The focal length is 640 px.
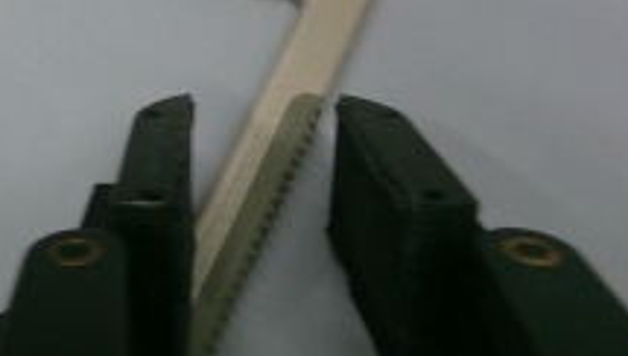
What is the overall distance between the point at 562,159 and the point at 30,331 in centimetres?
9.7

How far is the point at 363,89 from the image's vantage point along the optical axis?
0.11m

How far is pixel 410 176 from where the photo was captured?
0.245 ft

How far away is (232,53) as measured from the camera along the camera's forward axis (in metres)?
0.12

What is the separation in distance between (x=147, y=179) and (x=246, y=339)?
30 mm

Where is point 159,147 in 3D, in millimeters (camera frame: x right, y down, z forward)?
(-20, -4, 79)

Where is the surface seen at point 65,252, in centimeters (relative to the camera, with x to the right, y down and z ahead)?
(-2.6, 0.8, 6.4)

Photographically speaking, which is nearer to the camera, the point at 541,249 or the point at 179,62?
the point at 541,249

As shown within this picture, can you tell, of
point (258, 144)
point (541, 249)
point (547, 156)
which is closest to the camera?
point (541, 249)

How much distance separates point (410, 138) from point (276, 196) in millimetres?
22

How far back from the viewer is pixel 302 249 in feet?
0.31

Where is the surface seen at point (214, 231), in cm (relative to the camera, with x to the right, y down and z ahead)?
(-1.5, 0.8, 9.2)

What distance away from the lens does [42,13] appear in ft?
0.37

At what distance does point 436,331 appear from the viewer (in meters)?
0.08

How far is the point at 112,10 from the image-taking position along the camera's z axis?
116 millimetres

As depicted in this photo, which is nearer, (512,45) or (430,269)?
(430,269)

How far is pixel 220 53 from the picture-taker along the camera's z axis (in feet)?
0.38

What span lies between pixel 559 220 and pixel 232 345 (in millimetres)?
61

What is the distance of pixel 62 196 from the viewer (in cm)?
10.0

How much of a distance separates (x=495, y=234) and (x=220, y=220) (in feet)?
0.13

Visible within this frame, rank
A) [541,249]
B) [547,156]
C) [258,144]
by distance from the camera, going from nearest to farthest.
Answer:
[541,249], [258,144], [547,156]

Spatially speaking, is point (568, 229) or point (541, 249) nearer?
point (541, 249)

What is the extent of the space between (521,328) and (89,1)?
0.310ft
